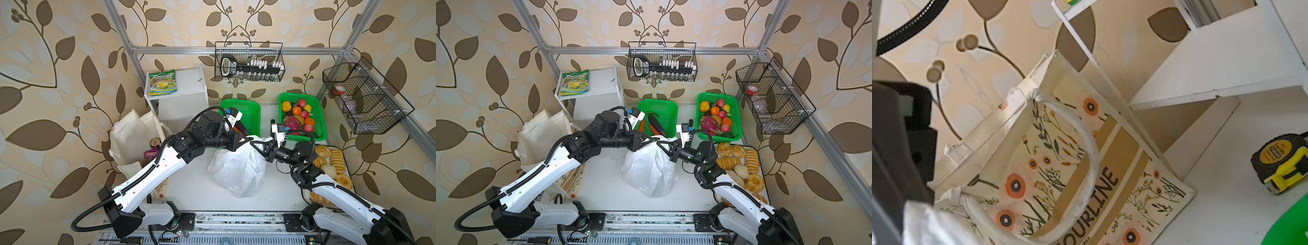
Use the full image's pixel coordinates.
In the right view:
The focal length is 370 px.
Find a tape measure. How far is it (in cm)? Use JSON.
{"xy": [1283, 162], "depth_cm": 47.2}
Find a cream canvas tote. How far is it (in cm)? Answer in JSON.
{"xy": [1068, 190], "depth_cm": 51.5}
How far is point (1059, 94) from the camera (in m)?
0.536
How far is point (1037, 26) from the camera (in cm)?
73.7
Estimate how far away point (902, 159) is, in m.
0.123
